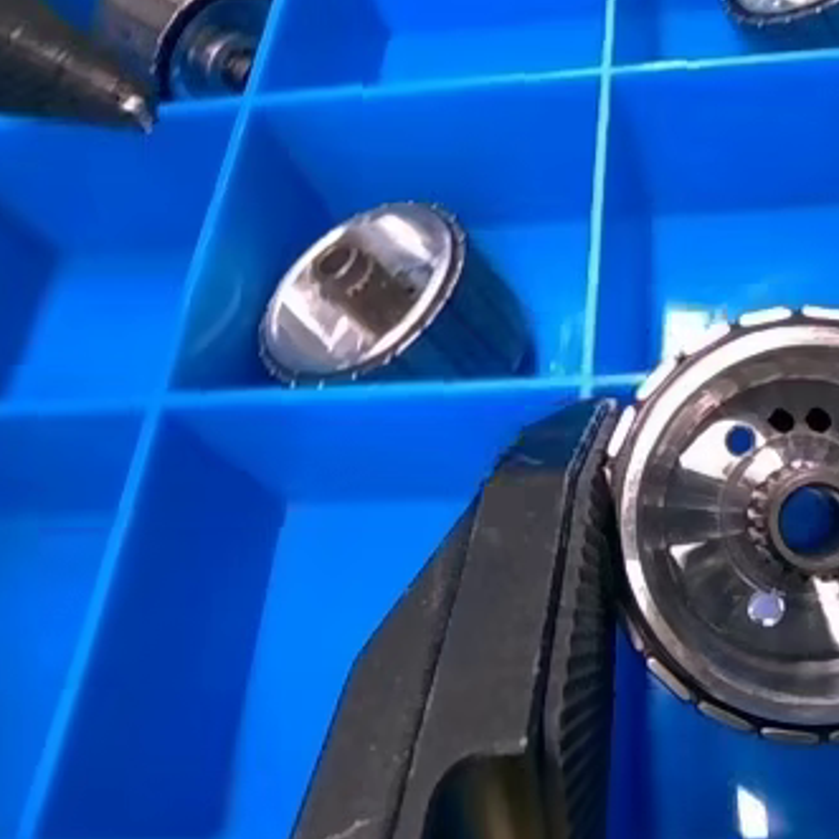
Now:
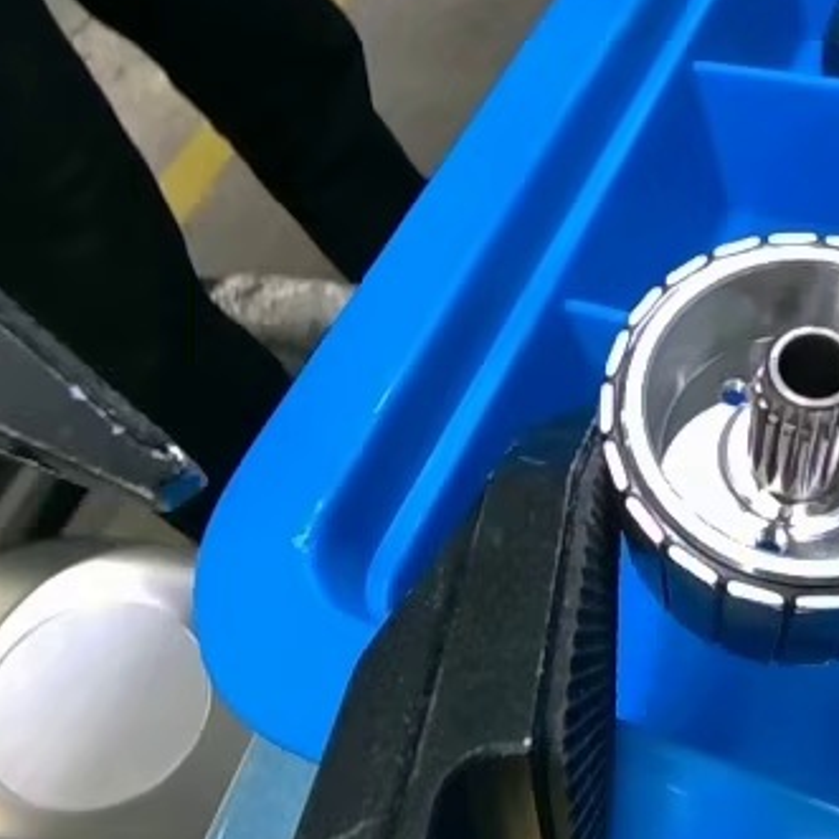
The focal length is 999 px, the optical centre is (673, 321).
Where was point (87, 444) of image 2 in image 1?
out of view
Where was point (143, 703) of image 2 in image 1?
out of view
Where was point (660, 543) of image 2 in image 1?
moved
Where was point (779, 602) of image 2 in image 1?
moved
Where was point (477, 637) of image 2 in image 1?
on the gripper
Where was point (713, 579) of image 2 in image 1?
moved
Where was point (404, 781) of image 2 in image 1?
on the gripper
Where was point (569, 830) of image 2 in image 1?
on the gripper
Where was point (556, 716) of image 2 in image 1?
on the gripper
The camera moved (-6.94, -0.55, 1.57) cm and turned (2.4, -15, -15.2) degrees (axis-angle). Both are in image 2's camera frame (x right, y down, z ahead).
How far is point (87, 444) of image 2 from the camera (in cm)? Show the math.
Same point in image 1: out of view, so can't triangulate
Depth ≈ 8.7 cm
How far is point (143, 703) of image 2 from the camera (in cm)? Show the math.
Same point in image 1: out of view, so can't triangulate
Depth ≈ 28.1 cm
